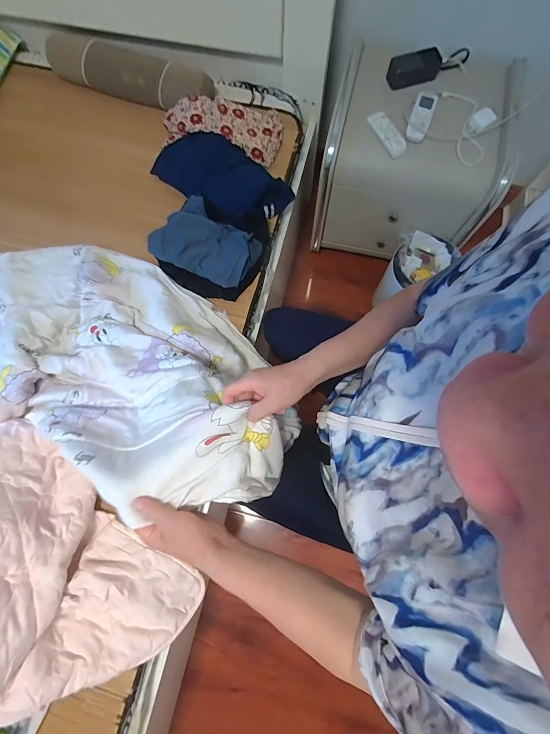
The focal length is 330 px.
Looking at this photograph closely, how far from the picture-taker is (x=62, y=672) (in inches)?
22.09

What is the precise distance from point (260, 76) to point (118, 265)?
71.7cm

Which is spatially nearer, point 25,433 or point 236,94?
point 25,433

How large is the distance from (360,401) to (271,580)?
240 millimetres

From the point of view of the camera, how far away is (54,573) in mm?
578

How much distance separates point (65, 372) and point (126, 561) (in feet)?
1.351

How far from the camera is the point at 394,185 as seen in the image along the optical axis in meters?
0.931

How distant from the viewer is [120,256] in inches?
32.93

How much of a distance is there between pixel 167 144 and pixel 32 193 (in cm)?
40.4

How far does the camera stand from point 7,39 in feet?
3.425

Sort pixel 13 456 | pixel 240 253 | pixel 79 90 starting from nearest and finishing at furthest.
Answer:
pixel 13 456 < pixel 240 253 < pixel 79 90

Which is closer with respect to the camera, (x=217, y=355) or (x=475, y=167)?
(x=217, y=355)

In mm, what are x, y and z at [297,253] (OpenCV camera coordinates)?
(92, -455, 1313)

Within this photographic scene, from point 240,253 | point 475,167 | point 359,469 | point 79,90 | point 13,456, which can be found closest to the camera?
point 359,469

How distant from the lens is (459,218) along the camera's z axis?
39.48 inches

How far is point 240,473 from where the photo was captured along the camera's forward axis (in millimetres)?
432

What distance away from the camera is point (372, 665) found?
1.010ft

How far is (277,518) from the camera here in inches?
23.41

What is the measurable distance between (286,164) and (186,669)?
1.503m

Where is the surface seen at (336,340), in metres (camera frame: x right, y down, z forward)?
(0.082, -0.036, 0.434)

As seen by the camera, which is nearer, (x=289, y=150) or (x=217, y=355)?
(x=217, y=355)

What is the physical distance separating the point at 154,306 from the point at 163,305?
3.7 centimetres

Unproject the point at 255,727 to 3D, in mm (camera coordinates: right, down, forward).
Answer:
(-58, 1051, 951)
